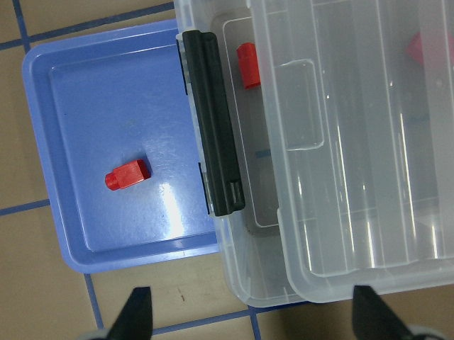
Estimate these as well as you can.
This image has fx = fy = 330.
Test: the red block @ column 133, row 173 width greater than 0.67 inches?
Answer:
yep
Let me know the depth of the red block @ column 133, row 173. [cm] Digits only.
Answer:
47.0
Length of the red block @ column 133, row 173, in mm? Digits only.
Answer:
62
